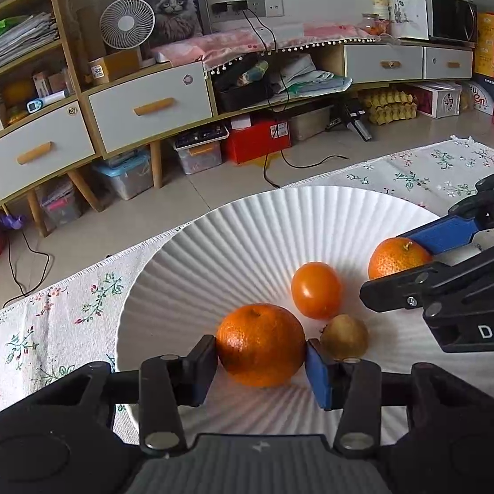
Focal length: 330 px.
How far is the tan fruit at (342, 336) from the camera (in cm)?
16.5
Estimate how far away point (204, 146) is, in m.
1.045
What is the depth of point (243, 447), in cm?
5.9
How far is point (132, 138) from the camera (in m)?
0.897
